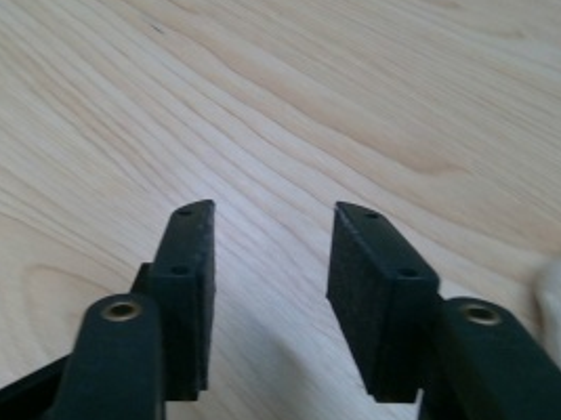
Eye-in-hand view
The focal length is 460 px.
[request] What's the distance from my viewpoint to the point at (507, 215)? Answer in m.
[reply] 0.162 m
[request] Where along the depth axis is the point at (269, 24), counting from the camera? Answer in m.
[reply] 0.210 m
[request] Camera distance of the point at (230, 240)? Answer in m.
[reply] 0.143 m
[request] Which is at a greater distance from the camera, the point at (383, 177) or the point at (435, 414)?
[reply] the point at (383, 177)
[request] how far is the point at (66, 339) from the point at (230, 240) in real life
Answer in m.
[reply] 0.055 m
